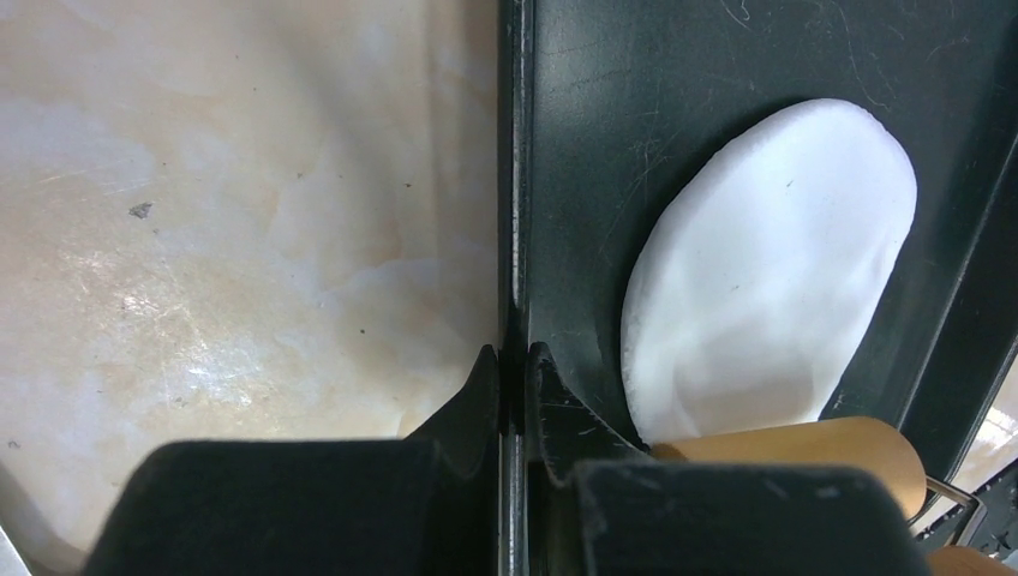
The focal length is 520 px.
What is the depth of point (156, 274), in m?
0.114
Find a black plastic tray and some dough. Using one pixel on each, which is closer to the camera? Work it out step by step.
Black plastic tray: at (648, 77), depth ≈ 13.8 cm
Dough: at (768, 257), depth ≈ 16.6 cm
Depths: 13.8 < 16.6
Answer: black plastic tray
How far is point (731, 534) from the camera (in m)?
0.031
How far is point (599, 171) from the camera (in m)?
0.143
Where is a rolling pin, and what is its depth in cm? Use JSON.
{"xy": [857, 441], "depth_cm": 18.3}
